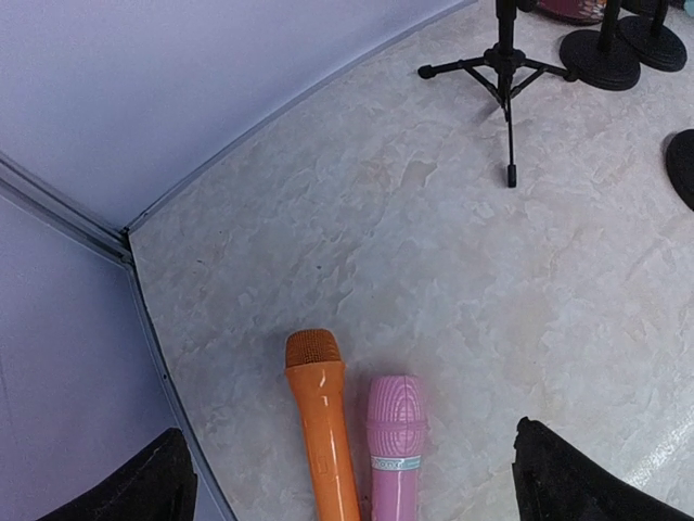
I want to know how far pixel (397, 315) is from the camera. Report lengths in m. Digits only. 0.325
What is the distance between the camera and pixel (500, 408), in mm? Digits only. 271
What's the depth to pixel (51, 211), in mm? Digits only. 367
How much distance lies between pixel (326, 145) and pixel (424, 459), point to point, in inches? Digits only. 13.1
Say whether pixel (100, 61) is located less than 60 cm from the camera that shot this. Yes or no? Yes
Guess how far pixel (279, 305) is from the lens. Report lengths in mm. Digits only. 359
